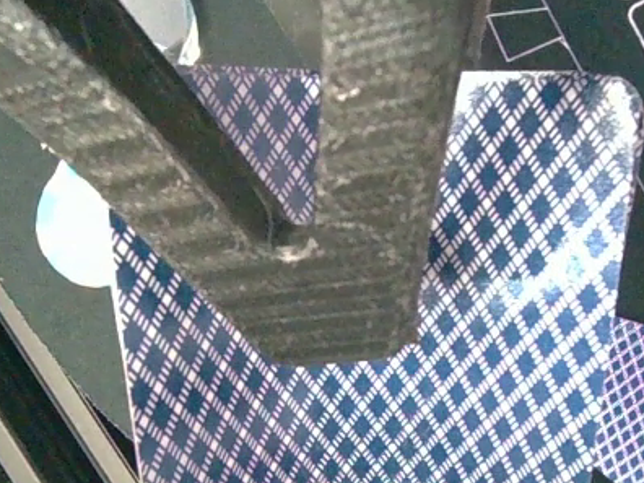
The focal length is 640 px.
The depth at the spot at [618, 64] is 190 millimetres.
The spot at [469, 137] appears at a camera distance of 67 millimetres.
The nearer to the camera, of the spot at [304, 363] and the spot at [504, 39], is the spot at [304, 363].
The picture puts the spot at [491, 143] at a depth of 66 millimetres.
